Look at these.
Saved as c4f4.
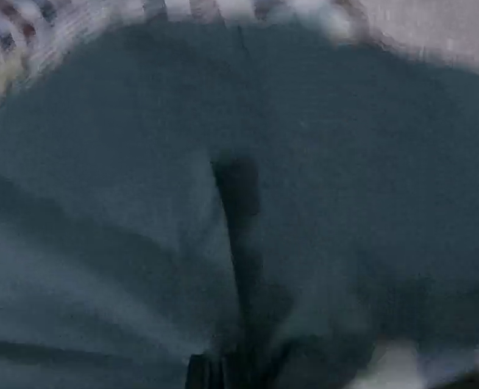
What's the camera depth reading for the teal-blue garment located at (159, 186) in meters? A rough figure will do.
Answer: ~0.17 m
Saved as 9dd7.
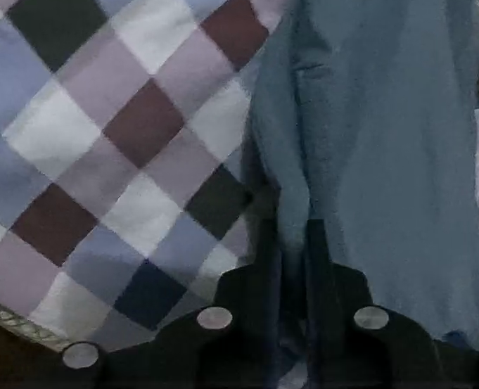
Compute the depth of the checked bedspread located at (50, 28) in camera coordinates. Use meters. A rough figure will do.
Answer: ~0.11 m
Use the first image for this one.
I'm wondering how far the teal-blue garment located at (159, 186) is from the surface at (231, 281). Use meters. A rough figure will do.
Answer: ~0.06 m
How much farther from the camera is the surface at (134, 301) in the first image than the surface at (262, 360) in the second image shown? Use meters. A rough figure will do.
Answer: 0.06 m
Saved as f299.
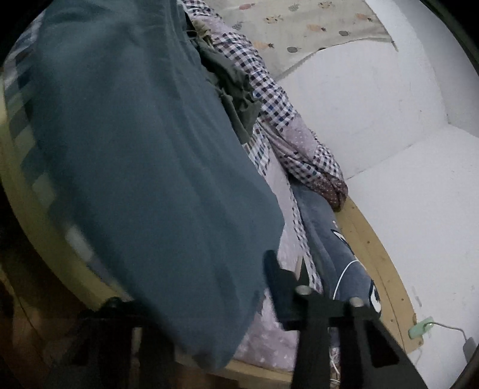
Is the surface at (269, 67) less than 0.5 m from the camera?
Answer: No
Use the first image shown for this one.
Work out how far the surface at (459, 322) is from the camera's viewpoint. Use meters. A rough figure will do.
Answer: ~0.11 m
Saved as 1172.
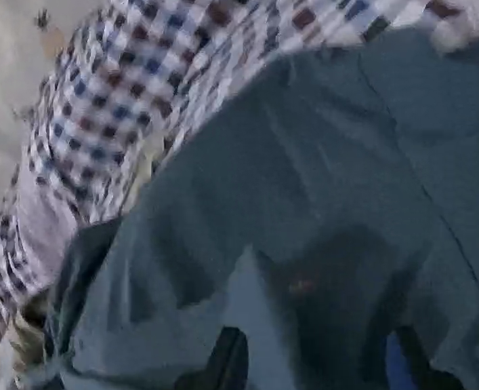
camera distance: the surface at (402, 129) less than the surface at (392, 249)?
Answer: No
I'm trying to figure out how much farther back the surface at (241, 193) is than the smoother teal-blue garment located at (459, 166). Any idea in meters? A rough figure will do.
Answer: ~0.09 m
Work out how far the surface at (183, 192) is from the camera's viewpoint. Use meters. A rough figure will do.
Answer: ~0.29 m
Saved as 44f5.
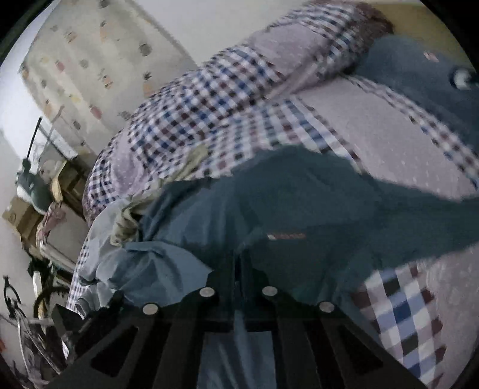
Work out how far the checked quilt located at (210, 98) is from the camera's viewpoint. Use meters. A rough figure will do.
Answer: ~0.57 m
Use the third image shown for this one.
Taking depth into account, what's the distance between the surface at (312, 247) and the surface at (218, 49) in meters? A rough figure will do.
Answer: ~1.05 m
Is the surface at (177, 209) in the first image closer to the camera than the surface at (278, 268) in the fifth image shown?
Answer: Yes
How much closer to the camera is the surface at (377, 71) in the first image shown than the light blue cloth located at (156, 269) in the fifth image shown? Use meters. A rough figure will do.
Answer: 0.11 m
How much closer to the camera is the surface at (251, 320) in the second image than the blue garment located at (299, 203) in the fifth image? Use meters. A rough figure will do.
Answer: 0.19 m
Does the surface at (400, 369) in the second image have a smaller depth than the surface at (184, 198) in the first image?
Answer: Yes
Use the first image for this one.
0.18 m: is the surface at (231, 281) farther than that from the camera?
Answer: No
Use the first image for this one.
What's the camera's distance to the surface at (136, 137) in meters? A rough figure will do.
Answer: ~0.19 m
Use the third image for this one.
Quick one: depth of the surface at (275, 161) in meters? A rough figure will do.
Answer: ~0.84 m
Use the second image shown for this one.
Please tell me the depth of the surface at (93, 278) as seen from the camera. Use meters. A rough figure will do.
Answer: ~0.14 m
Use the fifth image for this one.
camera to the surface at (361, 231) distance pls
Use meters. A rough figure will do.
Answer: ~0.22 m
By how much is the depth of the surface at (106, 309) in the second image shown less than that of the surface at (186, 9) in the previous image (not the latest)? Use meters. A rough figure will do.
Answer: 0.46 m
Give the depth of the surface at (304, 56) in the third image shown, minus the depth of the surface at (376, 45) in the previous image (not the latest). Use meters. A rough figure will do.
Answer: 0.76 m
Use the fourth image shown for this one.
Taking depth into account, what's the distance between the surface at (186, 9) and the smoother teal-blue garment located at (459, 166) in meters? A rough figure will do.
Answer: ~0.56 m
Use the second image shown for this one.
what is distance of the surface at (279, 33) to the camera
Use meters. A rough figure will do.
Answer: ~0.16 m
